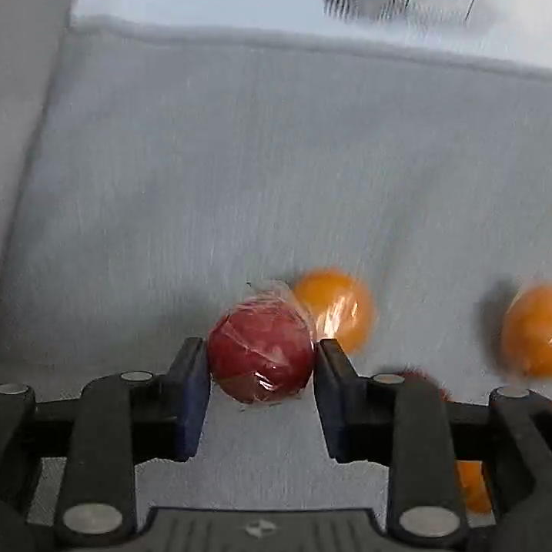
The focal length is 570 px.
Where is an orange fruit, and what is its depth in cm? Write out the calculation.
Position in the image: (339, 305)
Opposite edges: (319, 269), (360, 346)
Apparent size = √((360 − 319)² + (346 − 269)²) = 87 px
True size ≈ 3.5 cm
Distance from the camera = focal length × true size / apparent size = 570 × 3.5 / 87 = 22.9 cm
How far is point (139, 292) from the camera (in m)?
0.241
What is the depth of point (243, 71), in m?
0.316
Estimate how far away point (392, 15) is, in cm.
35.3
